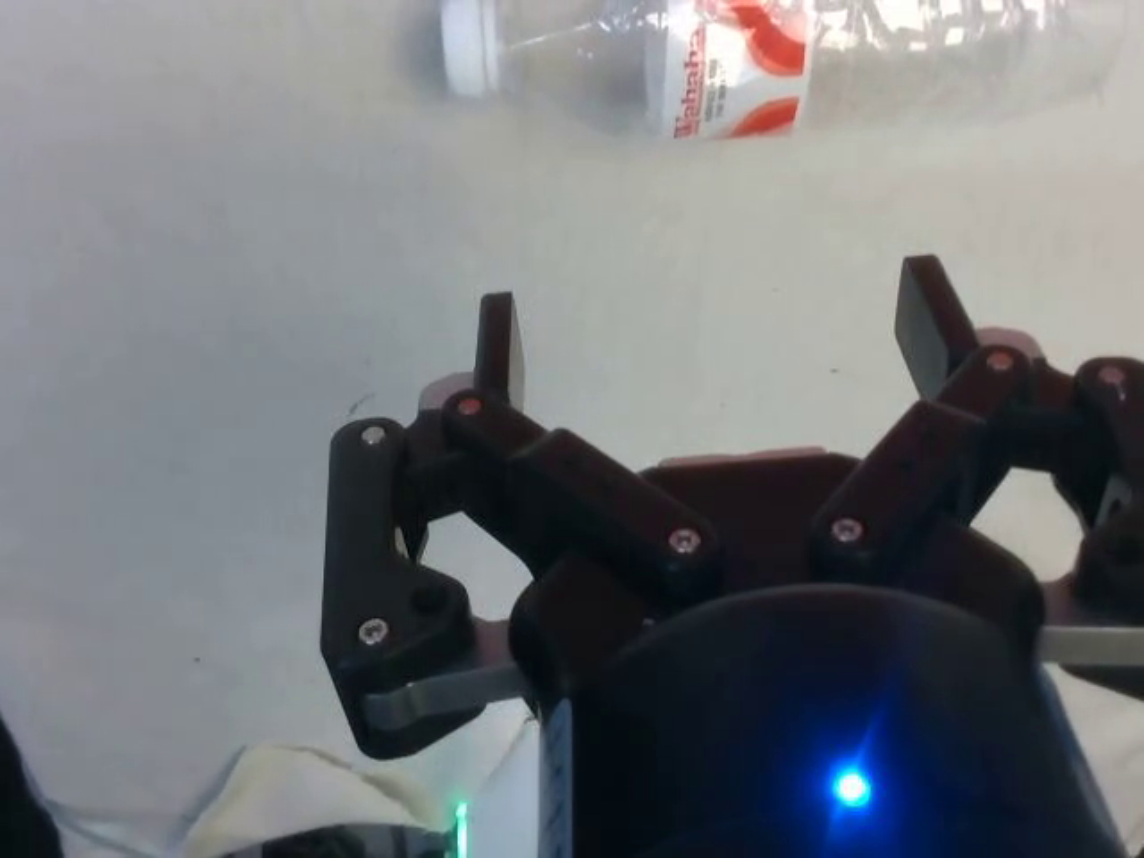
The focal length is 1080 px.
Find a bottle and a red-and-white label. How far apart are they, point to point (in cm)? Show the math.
Bottle: at (681, 70), depth ≈ 35.3 cm
Red-and-white label: at (737, 72), depth ≈ 35.4 cm
Difference across the image ≈ 1.8 cm
Depth difference = 35.4 - 35.3 = 0.1 cm
Distance = √(difference across the image² + depth difference²) = √(1.8² + 0.1²) = 1.8 cm
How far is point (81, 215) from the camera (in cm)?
43.8
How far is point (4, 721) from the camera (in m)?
0.652
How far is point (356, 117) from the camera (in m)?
0.419
